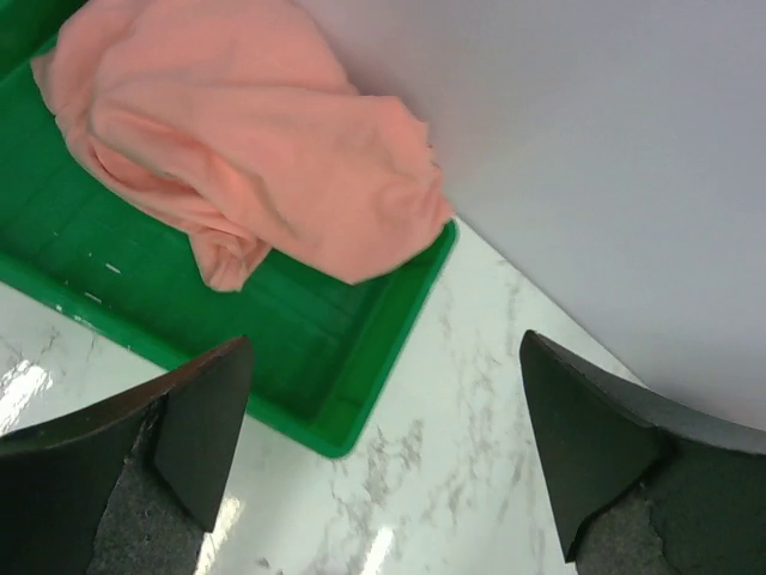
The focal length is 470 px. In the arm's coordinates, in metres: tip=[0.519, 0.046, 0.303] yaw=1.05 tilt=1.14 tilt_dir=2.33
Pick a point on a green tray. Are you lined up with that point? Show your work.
Green tray: pixel (80, 250)
Spot straight below the gripper: (210, 365)
Error right in the picture: about -0.099 m
Error up in the picture: about 0.084 m
Picture right, in the arm's axes = (cos(yaw), sin(yaw)) = (cos(1.05), sin(1.05)) = (0.498, 0.867)
Picture up, in the arm's axes = (-sin(yaw), cos(yaw)) = (-0.867, 0.498)
Move = error right * picture right + error up * picture up = -0.099 * (0.498, 0.867) + 0.084 * (-0.867, 0.498) = (-0.122, -0.044) m
New position = tip + move = (0.519, 0.046) + (-0.122, -0.044) = (0.397, 0.002) m
Distance to move = sqrt((-0.122)^2 + (-0.044)^2) = 0.130 m
Lined up (within 0.02 m)? 0.130 >= 0.02, so no
